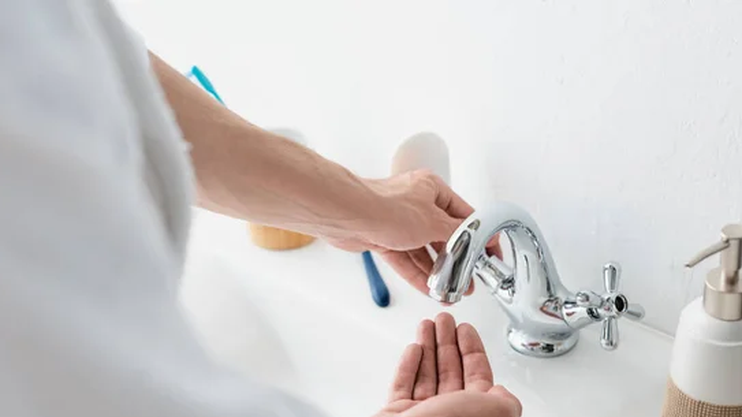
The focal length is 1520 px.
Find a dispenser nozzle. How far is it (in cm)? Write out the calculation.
Position in the image: (727, 276)
Edges: (727, 224), (729, 320)
Apparent size = √((729 − 727)² + (320 − 224)²) = 96 px
Real size ≈ 6.4 cm
Depth = focal length × real size / apparent size = 1520 × 6.4 / 96 = 101.3 cm
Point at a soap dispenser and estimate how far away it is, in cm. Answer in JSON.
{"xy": [722, 367], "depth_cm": 103.6}
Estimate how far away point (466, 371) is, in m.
1.126
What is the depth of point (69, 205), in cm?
71.2
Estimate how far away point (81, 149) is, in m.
0.718
